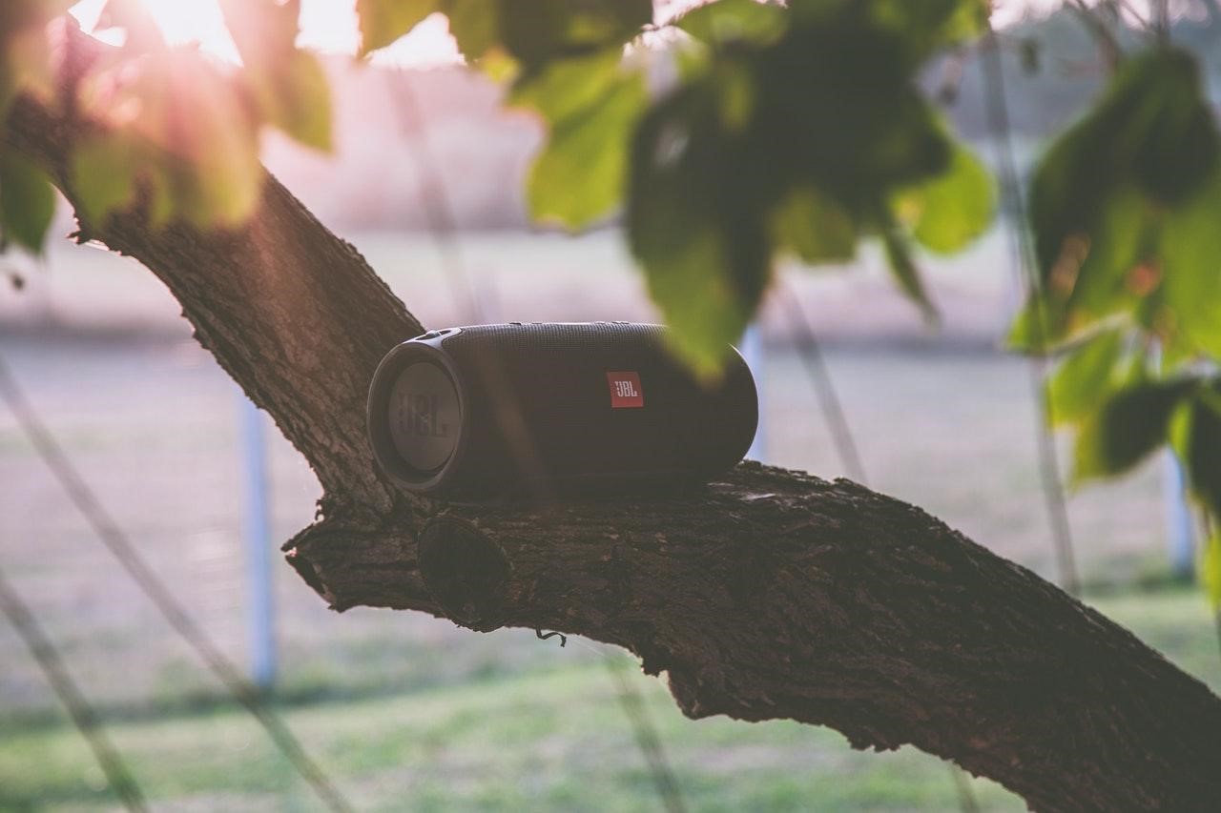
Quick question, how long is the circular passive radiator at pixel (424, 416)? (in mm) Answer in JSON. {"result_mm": 81}
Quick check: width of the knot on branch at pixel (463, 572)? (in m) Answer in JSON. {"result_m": 0.061}
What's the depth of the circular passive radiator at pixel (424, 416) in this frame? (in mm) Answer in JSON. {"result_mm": 1487}
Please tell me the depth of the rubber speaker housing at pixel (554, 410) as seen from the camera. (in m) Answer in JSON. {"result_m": 1.455}
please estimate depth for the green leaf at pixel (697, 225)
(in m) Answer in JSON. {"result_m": 0.883}
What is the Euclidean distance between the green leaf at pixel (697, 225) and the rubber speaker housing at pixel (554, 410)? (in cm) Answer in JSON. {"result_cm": 58.4}
